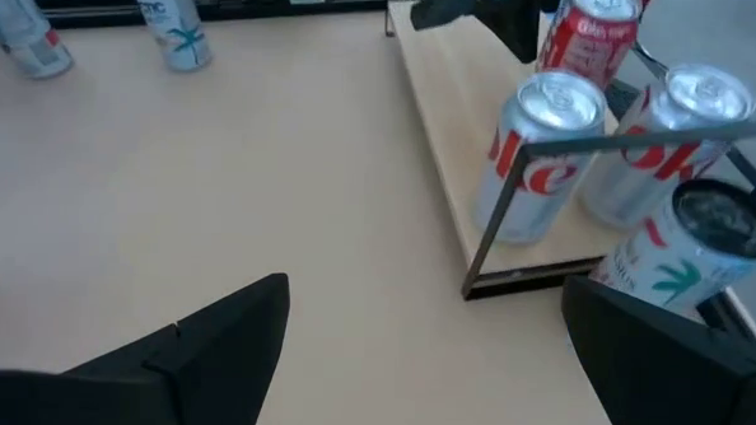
**Question:** If your eyes travel up the frame, which of the silver can @ [708, 237] or the red Coke can @ [595, 27] is the final one they meet?
**Answer:** The red Coke can

**Question:** To make the silver can @ [708, 237] as far from the camera as the red Coke can @ [595, 27], which way would the silver can @ [708, 237] need to move, away from the camera or toward the camera?
**Answer:** Away from the camera

**Question:** Would the silver can @ [708, 237] have to move leftward in the picture to reach its centre?
**Answer:** Yes

**Question:** If the silver can @ [708, 237] were moved to exactly where the red Coke can @ [595, 27] is, would it look bigger in the photo?
**Answer:** No

